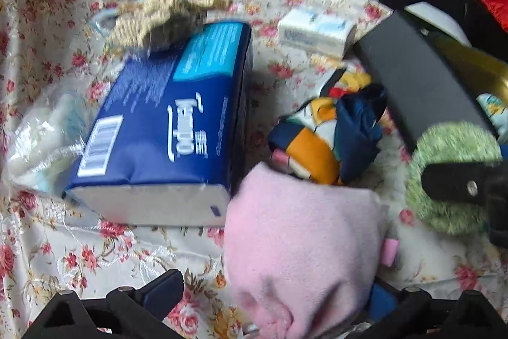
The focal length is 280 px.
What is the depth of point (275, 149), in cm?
17.0
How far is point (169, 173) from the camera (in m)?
0.12
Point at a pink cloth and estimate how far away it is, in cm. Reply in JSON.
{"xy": [297, 241], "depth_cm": 11.6}
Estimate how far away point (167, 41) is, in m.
0.15
